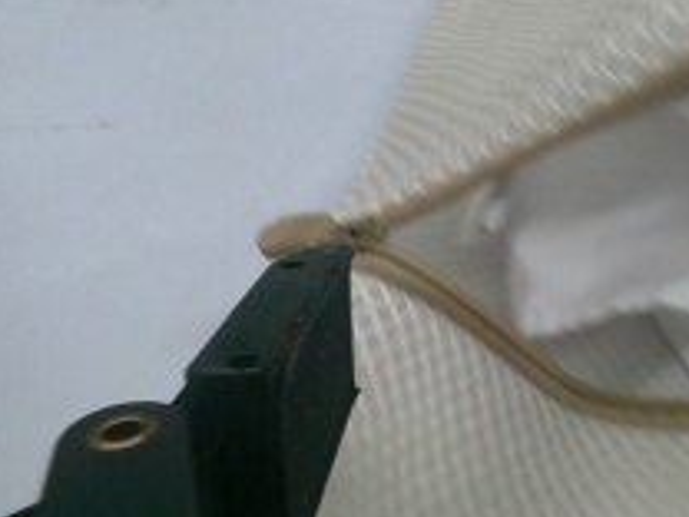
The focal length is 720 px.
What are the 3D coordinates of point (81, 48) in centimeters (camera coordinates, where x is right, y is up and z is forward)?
(-8.8, 7.2, 26.6)

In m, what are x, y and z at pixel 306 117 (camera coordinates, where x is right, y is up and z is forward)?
(-0.011, 0.044, 0.229)

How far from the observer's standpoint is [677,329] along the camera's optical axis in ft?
0.518

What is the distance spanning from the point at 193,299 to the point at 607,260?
0.103 metres

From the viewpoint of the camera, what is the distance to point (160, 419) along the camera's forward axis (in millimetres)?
67

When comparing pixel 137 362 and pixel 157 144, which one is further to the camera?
pixel 157 144

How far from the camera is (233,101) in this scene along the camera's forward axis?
0.783ft

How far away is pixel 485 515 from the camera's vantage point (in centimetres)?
13.4

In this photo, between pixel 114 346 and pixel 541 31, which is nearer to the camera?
pixel 114 346

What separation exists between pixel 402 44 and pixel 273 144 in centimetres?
6.4

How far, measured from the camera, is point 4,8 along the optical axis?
28.8cm

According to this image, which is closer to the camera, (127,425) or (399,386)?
(127,425)

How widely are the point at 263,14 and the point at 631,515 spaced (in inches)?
8.42

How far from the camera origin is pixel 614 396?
0.485 ft

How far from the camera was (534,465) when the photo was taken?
13.8cm

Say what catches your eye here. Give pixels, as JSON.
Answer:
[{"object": "mesh", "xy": [481, 515]}]

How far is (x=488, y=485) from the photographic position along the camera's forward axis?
0.448 feet

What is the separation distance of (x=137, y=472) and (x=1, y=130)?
206 millimetres
